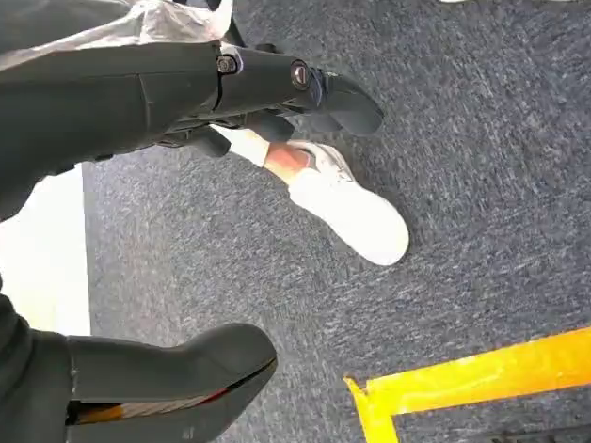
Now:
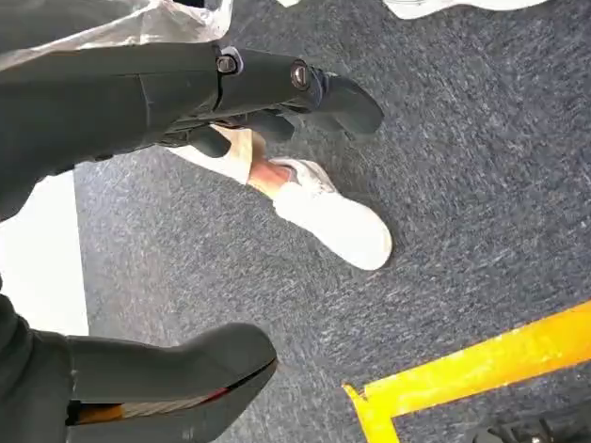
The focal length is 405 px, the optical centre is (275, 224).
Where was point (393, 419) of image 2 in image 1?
[394, 417]
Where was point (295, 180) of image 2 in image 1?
[313, 165]
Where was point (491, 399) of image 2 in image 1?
[498, 408]
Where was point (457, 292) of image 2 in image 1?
[473, 297]
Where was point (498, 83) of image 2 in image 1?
[540, 80]
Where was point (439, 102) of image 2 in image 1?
[473, 95]
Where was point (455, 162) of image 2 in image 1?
[485, 161]
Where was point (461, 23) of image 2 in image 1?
[507, 10]
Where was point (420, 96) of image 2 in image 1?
[453, 87]
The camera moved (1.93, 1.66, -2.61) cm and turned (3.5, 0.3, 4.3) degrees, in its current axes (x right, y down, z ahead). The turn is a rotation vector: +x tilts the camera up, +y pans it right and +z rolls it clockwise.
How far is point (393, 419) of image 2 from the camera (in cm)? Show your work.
In image 1: (394, 417)
Lens distortion: small
Corrected for the turn = (394, 417) rotated by (-3.5, -0.3, -4.3) degrees = (411, 438)
Disparity in y = 438 - 419 = 19 px
Pixels from centre = 438 - 224 = 214 px
Depth = (focal length × move down - pixels from centre × move ahead) / disparity = (405 × 1.66 - 214 × (-2.61)) / 19 = (672.3 - (-558.54)) / 19 = 1230.84 / 19 = 64.8 cm
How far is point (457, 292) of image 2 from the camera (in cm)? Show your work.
In image 1: (473, 297)
Lens distortion: small
Corrected for the turn = (473, 297) rotated by (-3.5, -0.3, -4.3) degrees = (479, 307)
Disparity in x = 479 - 457 = 22 px
Pixels from centre = 479 - 275 = 204 px
Depth = (focal length × move right - pixels from centre × move ahead) / disparity = (405 × 1.93 - 204 × (-2.61)) / 22 = (781.65 - (-532.44)) / 22 = 1314.09 / 22 = 59.7 cm
